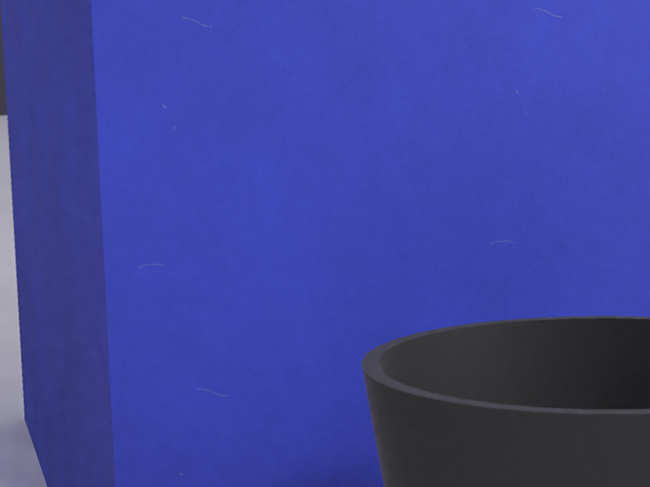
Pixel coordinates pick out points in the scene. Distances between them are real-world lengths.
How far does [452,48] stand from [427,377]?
7.5cm

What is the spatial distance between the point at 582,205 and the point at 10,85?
289 millimetres

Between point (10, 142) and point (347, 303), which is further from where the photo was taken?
point (10, 142)

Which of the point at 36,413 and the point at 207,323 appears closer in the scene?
the point at 207,323

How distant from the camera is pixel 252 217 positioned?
33.1 centimetres

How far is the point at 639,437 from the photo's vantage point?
241 millimetres

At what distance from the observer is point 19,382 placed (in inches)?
27.33

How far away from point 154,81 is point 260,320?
0.183 ft

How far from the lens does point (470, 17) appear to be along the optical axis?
338mm

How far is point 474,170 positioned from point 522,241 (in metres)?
0.020

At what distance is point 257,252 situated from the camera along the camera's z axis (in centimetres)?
33.2

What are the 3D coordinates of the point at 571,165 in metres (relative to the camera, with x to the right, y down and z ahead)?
(0.055, -0.017, 0.348)

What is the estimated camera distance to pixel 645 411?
0.242 metres

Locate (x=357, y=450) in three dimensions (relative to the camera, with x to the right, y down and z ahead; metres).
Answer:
(0.007, 0.046, 0.343)

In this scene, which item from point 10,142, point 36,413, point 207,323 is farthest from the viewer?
point 10,142

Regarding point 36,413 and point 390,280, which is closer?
point 390,280

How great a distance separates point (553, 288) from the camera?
13.81 inches

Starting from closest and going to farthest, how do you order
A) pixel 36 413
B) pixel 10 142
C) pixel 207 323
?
pixel 207 323, pixel 36 413, pixel 10 142

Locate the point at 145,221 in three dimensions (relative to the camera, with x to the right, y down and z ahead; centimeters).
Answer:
(-3.8, -0.5, 32.5)

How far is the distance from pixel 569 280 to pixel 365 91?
65 mm

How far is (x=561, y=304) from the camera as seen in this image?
1.154 ft

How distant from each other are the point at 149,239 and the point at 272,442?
0.172 ft

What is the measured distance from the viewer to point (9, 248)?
1.185 meters
